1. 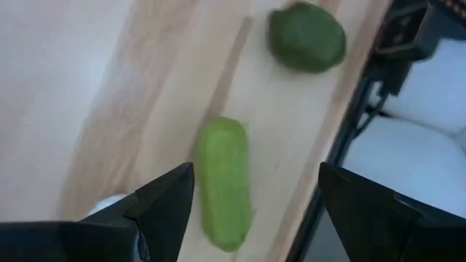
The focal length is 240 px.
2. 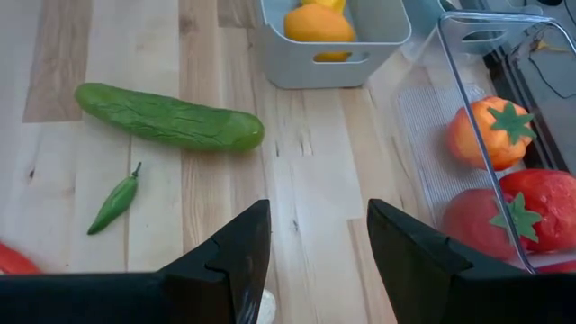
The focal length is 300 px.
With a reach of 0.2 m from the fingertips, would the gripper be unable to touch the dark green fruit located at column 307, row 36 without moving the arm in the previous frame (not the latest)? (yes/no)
no
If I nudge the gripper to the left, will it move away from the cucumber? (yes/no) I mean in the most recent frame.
no
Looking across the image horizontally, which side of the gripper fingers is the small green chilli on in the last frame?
left
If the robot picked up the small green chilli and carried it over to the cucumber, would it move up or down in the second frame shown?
up
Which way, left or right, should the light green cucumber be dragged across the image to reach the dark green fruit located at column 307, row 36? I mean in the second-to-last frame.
right
